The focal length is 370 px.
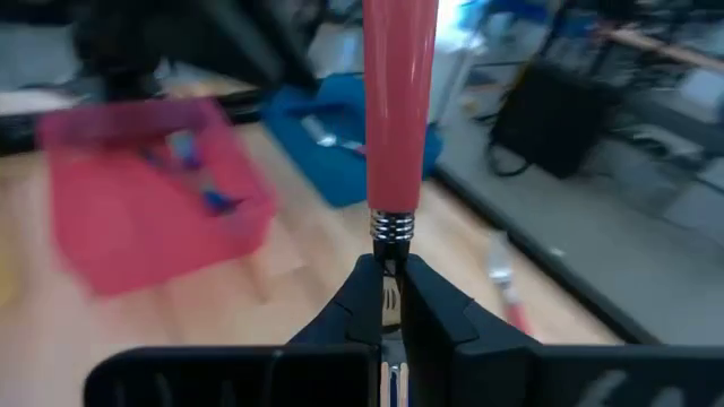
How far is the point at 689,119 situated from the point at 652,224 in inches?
24.01

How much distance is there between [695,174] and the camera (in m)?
2.328

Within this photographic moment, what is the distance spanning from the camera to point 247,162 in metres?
0.407

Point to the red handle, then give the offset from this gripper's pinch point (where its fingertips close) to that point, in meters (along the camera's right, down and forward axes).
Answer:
(399,102), offset (-0.002, -0.041, -0.028)

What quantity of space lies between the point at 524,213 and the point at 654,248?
2.376ft

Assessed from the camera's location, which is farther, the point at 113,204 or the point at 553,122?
the point at 553,122

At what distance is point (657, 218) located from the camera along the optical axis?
2196mm

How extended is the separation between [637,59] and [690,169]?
0.781 metres

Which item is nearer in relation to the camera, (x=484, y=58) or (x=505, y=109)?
(x=505, y=109)

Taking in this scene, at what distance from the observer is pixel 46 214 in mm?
386

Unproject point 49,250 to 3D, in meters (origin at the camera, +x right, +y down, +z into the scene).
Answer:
(-0.301, 0.043, 0.352)

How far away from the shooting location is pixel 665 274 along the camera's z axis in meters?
1.817

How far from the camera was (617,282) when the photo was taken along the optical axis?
1.713m

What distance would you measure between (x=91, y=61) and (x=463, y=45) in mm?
2080

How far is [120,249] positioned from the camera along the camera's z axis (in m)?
0.297

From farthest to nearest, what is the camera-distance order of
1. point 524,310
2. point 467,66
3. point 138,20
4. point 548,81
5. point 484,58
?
point 484,58 → point 467,66 → point 548,81 → point 524,310 → point 138,20

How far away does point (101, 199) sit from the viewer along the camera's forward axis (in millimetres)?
413

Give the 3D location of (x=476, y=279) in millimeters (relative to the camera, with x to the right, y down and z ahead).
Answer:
(135, 85, 421)
